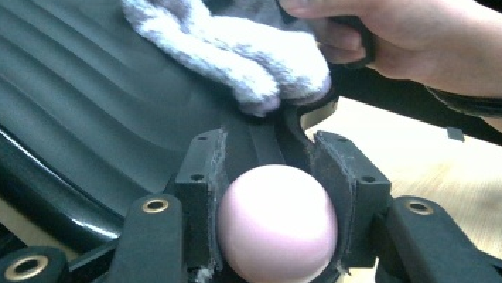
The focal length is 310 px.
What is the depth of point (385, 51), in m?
0.223
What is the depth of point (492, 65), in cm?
20.2
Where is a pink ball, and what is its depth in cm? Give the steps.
Pixel: (276, 215)
Opposite edges: (217, 227), (335, 227)
Span in pixels = 335 - 217 = 118 px
Physical span ≈ 3.2 cm
Distance from the camera = focal length * physical span / span in pixels = 310 * 3.2 / 118 = 8.4 cm
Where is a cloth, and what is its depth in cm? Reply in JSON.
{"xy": [262, 58], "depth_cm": 19.2}
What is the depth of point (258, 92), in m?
0.190
